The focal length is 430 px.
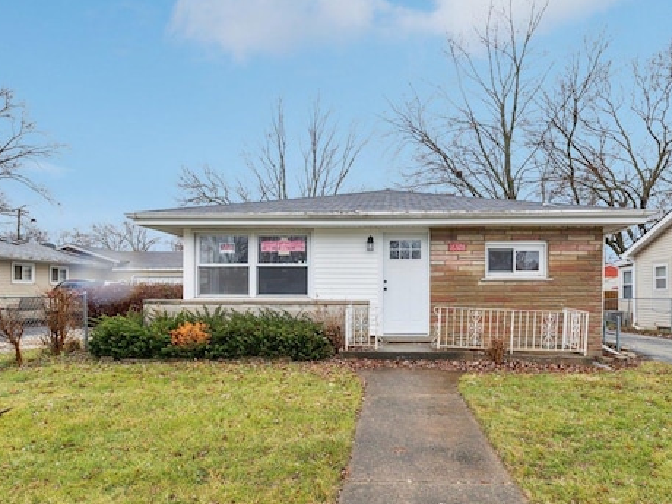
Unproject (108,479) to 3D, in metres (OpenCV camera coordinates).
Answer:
(-1.60, 1.62, 3.23)

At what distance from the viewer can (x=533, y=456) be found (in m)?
3.38

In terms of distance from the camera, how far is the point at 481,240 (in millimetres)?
8045

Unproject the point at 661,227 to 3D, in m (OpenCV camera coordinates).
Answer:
(10.63, -0.81, 13.29)

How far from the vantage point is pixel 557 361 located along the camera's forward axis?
23.0 ft

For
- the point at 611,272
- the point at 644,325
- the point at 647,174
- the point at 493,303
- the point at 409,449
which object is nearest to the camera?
the point at 409,449

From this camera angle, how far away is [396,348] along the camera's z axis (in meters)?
7.59

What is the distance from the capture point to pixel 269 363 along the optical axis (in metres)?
7.24

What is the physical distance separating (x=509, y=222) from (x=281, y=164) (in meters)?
18.9

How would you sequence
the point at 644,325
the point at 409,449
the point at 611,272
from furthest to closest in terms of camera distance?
the point at 611,272
the point at 644,325
the point at 409,449

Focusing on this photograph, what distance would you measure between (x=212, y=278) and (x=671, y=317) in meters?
13.9

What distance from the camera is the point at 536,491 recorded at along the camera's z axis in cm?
283

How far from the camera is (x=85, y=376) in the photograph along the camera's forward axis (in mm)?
6547

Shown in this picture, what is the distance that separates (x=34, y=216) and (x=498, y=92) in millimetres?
31171

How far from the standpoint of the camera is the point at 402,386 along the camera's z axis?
18.8 ft

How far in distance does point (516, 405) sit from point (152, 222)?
23.5ft

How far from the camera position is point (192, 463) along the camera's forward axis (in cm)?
344

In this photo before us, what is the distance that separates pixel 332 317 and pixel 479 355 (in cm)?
272

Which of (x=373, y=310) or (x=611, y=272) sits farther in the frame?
(x=611, y=272)

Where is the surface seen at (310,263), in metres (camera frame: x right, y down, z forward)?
(-0.47, 0.24, 8.66)

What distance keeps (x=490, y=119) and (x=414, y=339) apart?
16803 mm

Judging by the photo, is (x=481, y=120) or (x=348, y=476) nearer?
(x=348, y=476)

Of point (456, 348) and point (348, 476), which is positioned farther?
point (456, 348)
